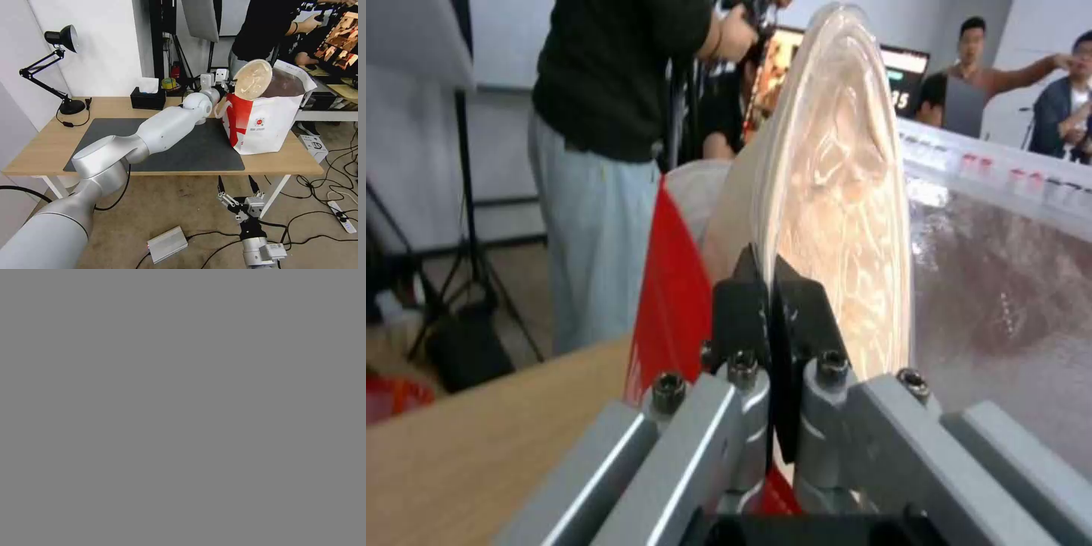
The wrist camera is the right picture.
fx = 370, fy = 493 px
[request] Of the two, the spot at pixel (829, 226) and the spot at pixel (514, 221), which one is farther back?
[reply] the spot at pixel (514, 221)
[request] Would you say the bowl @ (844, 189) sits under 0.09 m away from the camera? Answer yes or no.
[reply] no
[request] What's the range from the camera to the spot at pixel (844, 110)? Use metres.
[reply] 0.191 m
